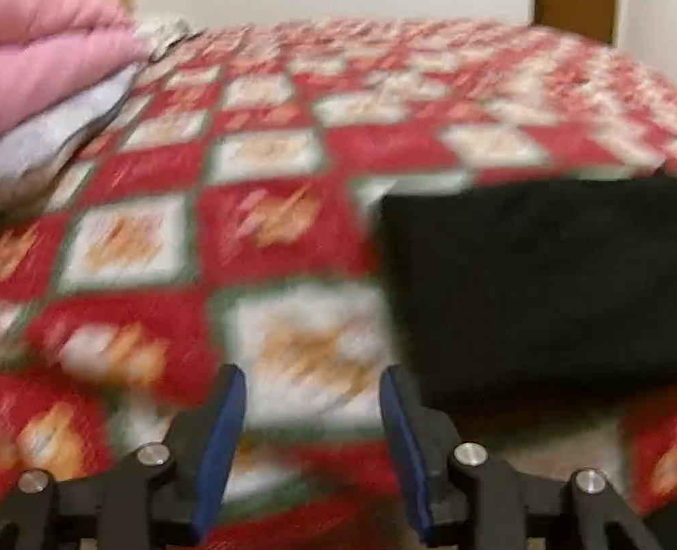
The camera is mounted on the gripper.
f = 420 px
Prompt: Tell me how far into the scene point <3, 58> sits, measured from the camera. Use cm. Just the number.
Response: 22.7

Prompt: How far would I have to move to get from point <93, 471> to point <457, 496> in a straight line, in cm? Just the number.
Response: 14.8

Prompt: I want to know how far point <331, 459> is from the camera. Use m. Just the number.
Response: 0.150

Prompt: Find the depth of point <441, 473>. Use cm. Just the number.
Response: 7.3

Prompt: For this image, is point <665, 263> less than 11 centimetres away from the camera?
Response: No.

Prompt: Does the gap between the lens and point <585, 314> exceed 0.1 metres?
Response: Yes.

